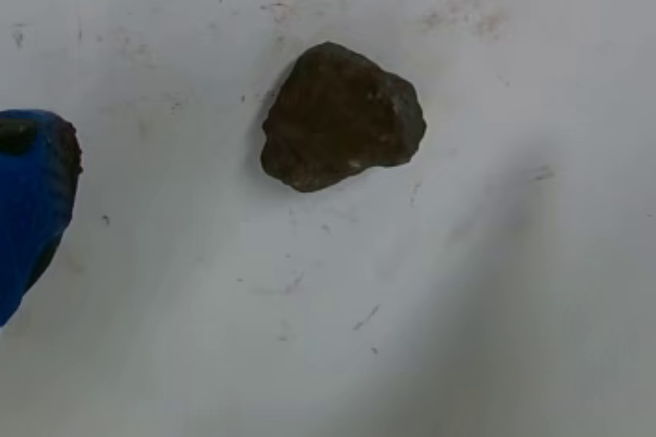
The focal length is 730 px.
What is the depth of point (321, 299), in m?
0.152
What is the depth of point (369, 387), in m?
0.162
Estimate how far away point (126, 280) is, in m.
0.140
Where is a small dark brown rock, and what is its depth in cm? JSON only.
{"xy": [340, 115], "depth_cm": 12.2}
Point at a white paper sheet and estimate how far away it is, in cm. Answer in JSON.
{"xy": [267, 430], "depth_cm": 15.9}
